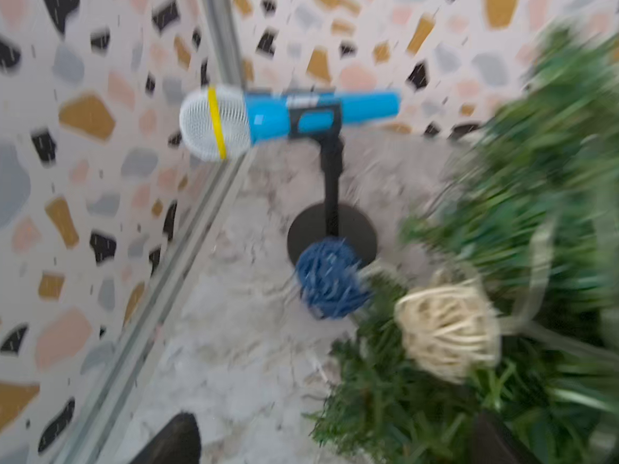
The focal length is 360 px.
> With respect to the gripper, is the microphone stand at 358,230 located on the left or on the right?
right
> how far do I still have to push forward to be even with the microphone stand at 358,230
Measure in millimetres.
364 millimetres
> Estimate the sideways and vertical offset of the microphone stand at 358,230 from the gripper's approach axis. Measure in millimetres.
30 millimetres right; 134 millimetres down
